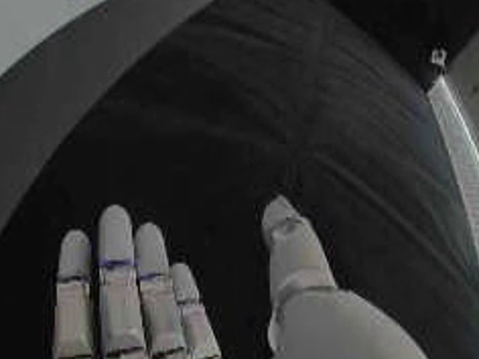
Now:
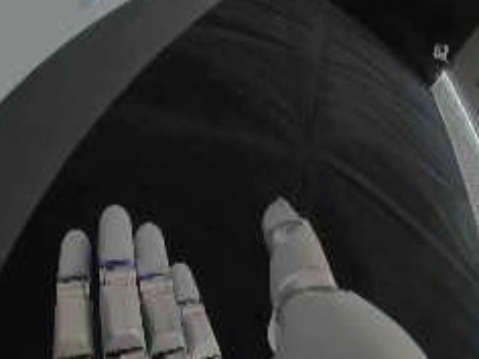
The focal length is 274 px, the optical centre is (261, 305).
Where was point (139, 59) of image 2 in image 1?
[132, 53]
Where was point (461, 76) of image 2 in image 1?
[458, 82]
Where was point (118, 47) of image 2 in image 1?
[110, 39]
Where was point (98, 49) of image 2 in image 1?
[89, 40]
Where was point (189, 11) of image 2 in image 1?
[186, 6]
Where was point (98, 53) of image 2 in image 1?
[89, 44]
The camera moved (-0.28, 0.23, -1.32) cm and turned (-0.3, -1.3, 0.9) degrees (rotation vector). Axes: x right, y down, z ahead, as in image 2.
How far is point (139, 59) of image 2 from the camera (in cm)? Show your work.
Match in image 1: (132, 53)
Lens distortion: too large to triangulate
Depth by eye ≈ 35.3 cm
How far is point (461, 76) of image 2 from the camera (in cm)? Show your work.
Match in image 1: (458, 82)
Lens distortion: too large to triangulate
Depth by eye ≈ 194.5 cm
